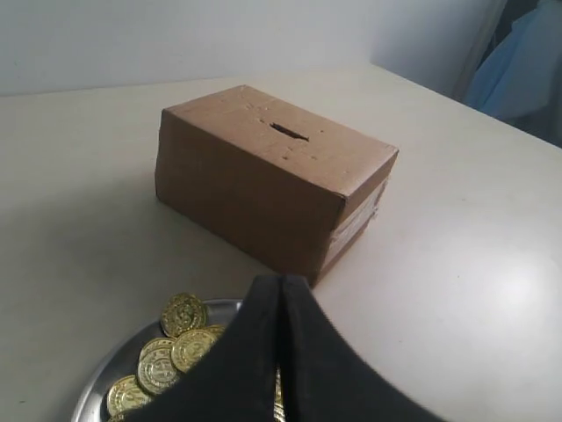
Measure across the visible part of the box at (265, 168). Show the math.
Physical size: about 16.1 cm
Edges: (234, 244), (292, 106)
Apparent size = sqrt((292 - 234)^2 + (244 - 106)^2) = 150 px
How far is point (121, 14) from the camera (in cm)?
62.7
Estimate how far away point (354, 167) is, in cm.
37.3
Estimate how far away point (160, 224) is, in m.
0.425
